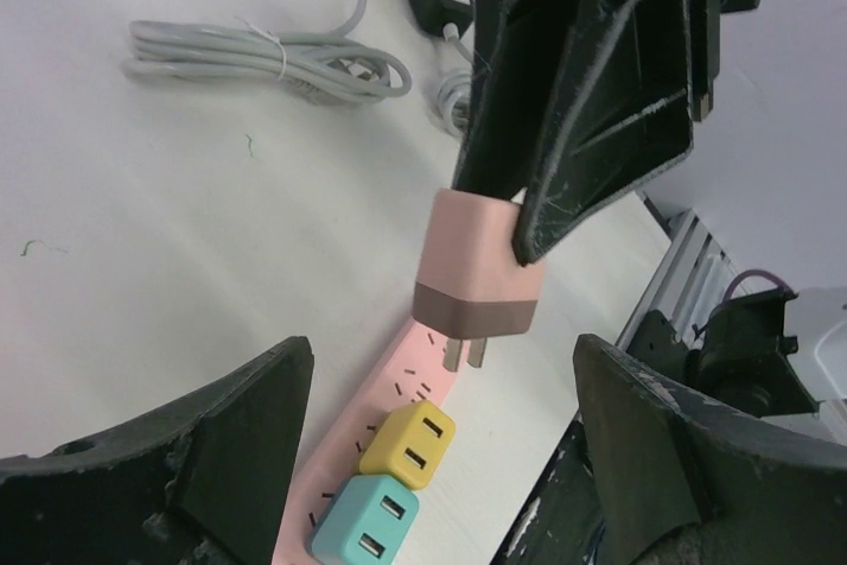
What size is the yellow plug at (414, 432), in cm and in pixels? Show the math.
Real size ≈ 3.9 cm
Endpoints: (392, 475), (430, 402)
Size in the image = √((430 − 392)² + (475 − 402)²) = 82 px
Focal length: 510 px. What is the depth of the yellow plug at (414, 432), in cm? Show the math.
Distance = focal length × real size / size in the image = 510 × 3.9 / 82 = 24.3 cm
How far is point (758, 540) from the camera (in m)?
0.063
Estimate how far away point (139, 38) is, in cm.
28.4
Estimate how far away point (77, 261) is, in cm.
25.7
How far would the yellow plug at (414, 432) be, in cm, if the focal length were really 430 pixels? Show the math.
Distance = focal length × real size / size in the image = 430 × 3.9 / 82 = 20.5 cm
